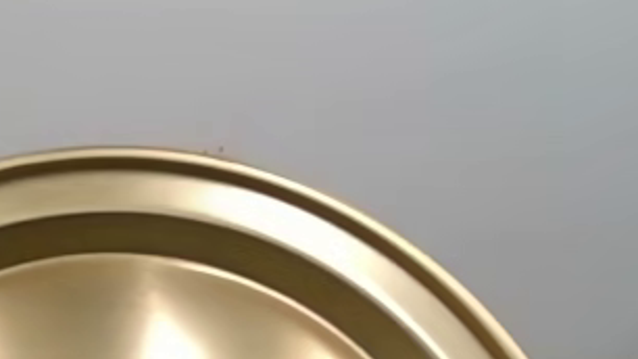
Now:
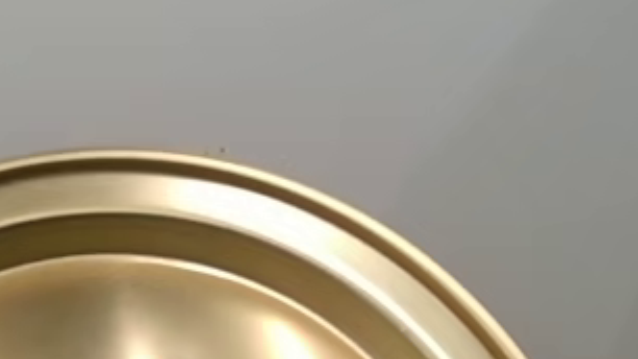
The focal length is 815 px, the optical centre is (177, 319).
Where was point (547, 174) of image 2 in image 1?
out of view
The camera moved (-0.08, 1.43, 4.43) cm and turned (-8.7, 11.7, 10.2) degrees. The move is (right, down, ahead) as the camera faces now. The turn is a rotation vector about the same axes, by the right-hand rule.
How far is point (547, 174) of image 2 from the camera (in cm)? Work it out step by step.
Same point in image 1: out of view, so can't triangulate
Depth ≈ 52.8 cm
